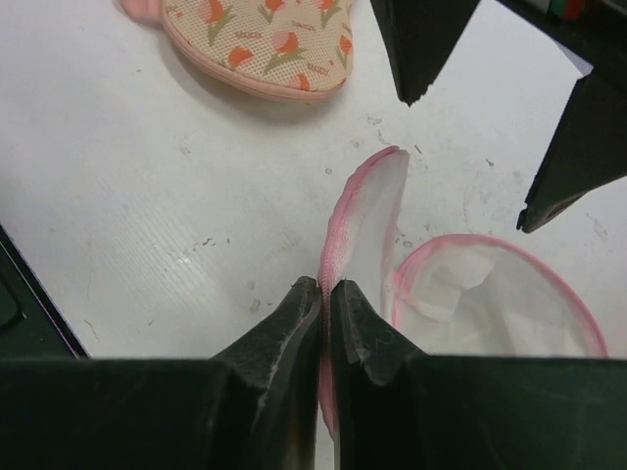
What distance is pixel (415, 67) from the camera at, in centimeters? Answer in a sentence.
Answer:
Seen from the camera, pixel (415, 67) lies at a depth of 17.4 centimeters.
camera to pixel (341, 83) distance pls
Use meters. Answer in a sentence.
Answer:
Measured from the camera, pixel (341, 83) is 0.393 meters away.
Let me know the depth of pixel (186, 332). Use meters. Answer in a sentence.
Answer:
The depth of pixel (186, 332) is 0.307 meters.
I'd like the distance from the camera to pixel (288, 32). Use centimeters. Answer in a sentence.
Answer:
In this image, the depth of pixel (288, 32) is roughly 37.3 centimeters.
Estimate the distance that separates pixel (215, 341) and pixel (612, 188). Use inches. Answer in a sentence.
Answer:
A string stretched from pixel (215, 341) to pixel (612, 188) would measure 20.4 inches.
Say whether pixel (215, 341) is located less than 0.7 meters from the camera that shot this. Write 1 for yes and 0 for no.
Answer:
1
